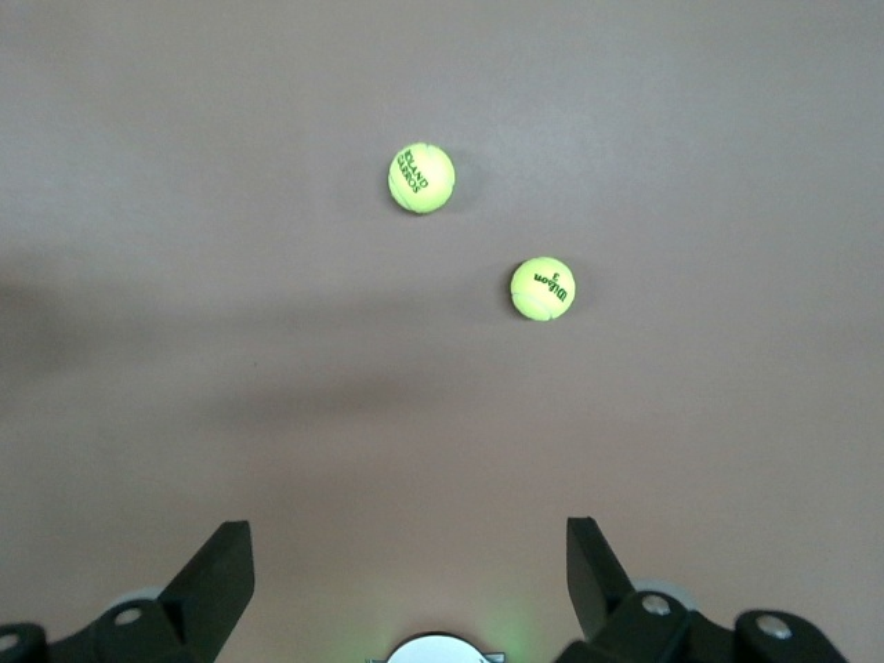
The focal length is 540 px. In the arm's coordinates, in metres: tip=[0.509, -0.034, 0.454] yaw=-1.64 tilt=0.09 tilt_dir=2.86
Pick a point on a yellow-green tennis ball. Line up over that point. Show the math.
Yellow-green tennis ball: at (421, 169)
Going straight down, the gripper lands at: (439, 304)
Error right in the picture ≈ -0.014 m
Error up in the picture ≈ 0.143 m
Picture right, in the arm's axes = (cos(yaw), sin(yaw)) = (cos(-1.64), sin(-1.64)) = (-0.069, -0.998)
Picture up, in the arm's axes = (-sin(yaw), cos(yaw)) = (0.998, -0.069)
Move = error right × picture right + error up × picture up = -0.014 × (-0.069, -0.998) + 0.143 × (0.998, -0.069) = (0.144, 0.004) m
Target = tip + move = (0.509, -0.034) + (0.144, 0.004) = (0.653, -0.030) m
Distance to move = √(0.144² + 0.004²) = 0.144 m
Lined up before moving (within 0.02 m)? 0.144 ≥ 0.02, so no
